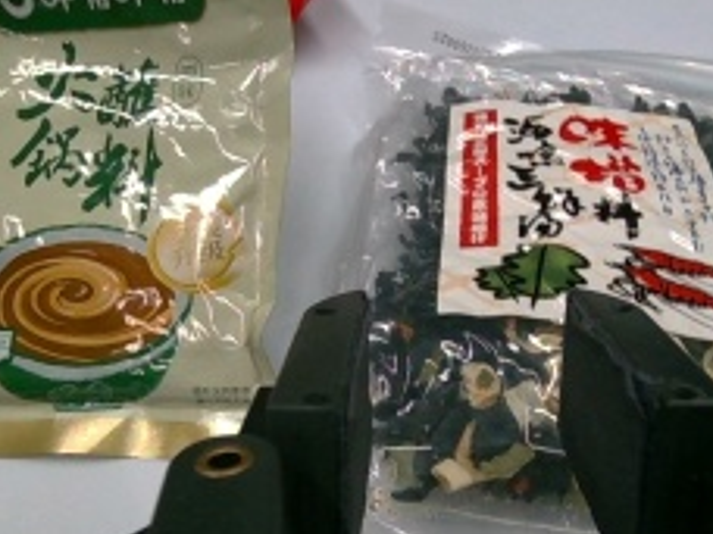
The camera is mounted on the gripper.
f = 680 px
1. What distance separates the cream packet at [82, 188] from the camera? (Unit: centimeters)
21.6 cm
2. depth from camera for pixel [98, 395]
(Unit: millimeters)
208 mm
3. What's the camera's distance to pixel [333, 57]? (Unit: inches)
13.7 in
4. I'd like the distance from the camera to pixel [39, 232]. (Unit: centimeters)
21.6 cm
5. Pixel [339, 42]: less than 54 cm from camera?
yes
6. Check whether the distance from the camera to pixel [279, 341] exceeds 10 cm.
yes
